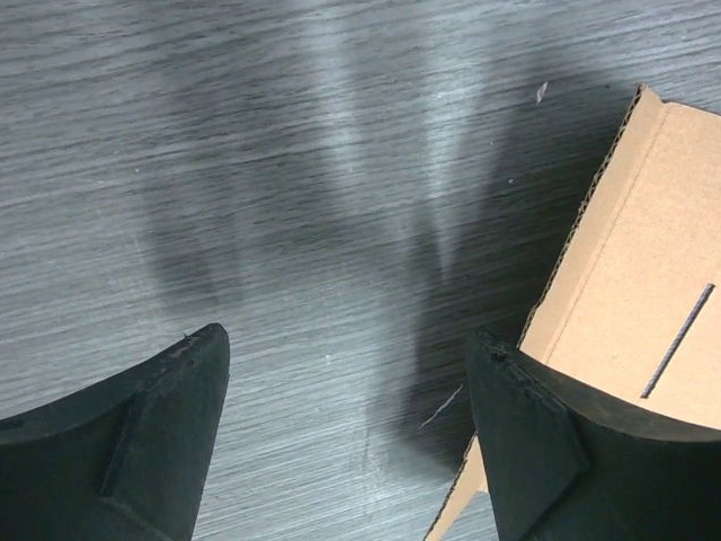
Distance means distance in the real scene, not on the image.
distance the spot at pixel (337, 491) to the spot at pixel (174, 266): 12.3 cm.
measured depth of the spot at pixel (303, 512): 20.9 cm.
farthest of the spot at pixel (237, 517) and the spot at pixel (82, 481): The spot at pixel (237, 517).
